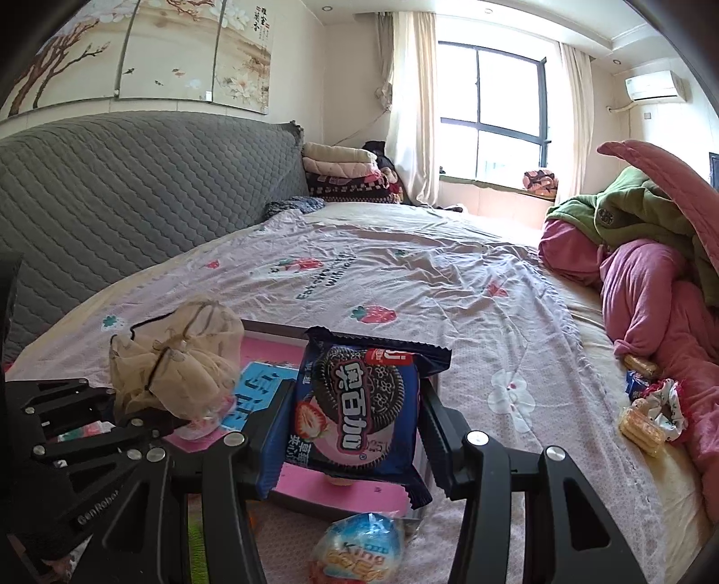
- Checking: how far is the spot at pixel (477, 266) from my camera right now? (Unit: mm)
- Approx. 659 mm.
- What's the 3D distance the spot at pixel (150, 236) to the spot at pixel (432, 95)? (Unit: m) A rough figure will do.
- Approx. 2.58 m.
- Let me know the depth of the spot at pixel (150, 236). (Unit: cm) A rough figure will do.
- Approx. 69 cm.
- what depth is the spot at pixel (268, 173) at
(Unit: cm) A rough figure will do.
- Approx. 131 cm.
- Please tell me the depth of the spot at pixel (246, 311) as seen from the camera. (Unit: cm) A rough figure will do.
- Approx. 46 cm.
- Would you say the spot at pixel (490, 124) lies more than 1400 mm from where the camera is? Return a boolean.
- True
